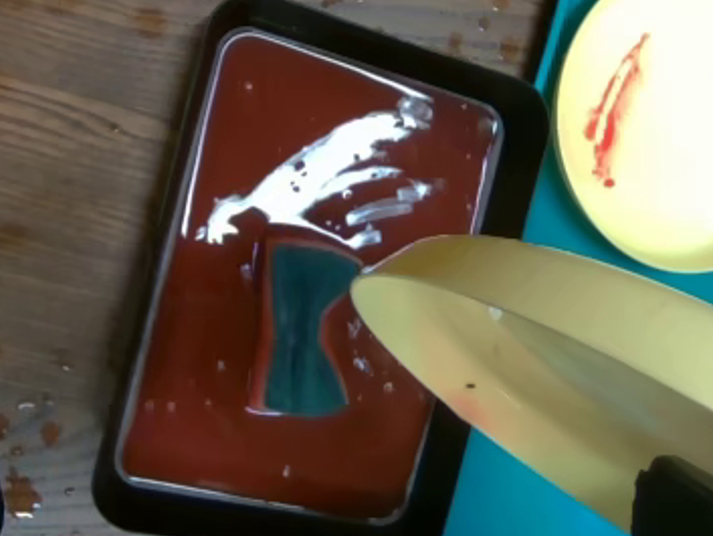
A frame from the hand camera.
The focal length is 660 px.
<question>The black tray @ (144, 510): how far in front of the fingers, along the direction the hand points?
(A) 30.3 centimetres (B) 18.1 centimetres</question>
<answer>(B) 18.1 centimetres</answer>
<question>Tell me whether the jaws would still fall short of the yellow plate @ (691, 98) once pushed 20 centimetres along their axis.
(A) No (B) Yes</question>
<answer>(B) Yes</answer>
<question>side-to-side offset of the yellow plate @ (691, 98) from fingertips
(A) left by 23.3 centimetres (B) right by 23.3 centimetres</question>
<answer>(B) right by 23.3 centimetres</answer>
<question>Please say if the black tray @ (144, 510) is on the left or right of the tool.
(A) left (B) right</question>
<answer>(A) left</answer>
